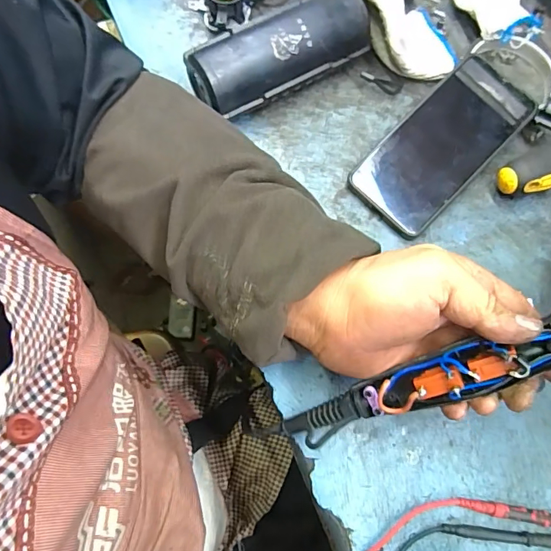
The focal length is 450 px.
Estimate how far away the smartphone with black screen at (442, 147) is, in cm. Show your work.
Endpoints: (502, 76), (374, 210)
Actual size: about 15.3 cm
Apparent size = sqrt((502 - 374)^2 + (210 - 76)^2) = 185 px
Depth = focal length * actual size / apparent size = 450 * 15.3 / 185 = 37.2 cm
